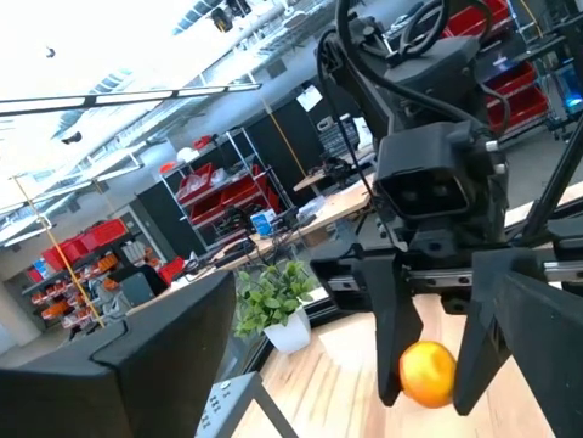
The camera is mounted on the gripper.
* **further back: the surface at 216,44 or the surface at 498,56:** The surface at 216,44.
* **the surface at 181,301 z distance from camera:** 0.3 ft.
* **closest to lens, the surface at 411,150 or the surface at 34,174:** The surface at 411,150.
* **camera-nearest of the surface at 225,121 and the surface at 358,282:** The surface at 358,282.
